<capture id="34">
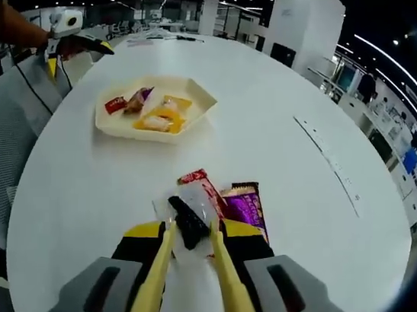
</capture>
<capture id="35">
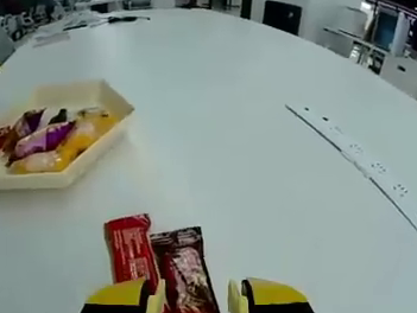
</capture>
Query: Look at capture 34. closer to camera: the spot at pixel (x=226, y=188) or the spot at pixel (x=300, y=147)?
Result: the spot at pixel (x=226, y=188)
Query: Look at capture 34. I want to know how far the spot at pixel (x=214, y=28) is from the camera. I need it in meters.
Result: roughly 5.148 m
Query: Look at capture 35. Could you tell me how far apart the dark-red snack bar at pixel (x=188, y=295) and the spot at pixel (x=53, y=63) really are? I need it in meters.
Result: roughly 0.626 m
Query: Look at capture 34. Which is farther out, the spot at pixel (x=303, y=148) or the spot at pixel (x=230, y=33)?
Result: the spot at pixel (x=230, y=33)
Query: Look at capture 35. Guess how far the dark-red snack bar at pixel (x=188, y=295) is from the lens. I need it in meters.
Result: roughly 0.133 m
